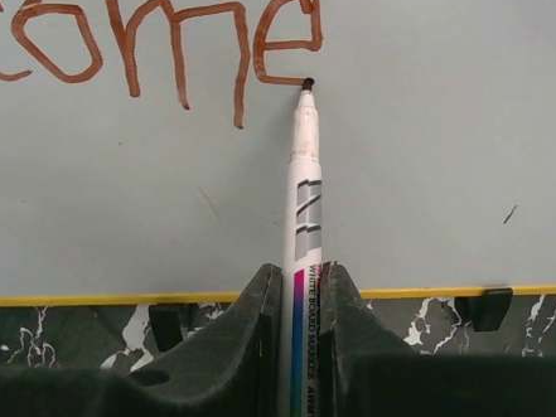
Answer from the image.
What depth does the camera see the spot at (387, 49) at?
16.9 centimetres
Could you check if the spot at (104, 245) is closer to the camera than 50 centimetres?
Yes
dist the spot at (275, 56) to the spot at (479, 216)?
11.1 centimetres
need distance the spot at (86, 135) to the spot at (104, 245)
5.6 centimetres
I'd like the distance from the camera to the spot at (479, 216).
22.2 centimetres
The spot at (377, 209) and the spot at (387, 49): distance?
7.1 centimetres
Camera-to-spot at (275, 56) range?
17.0 centimetres
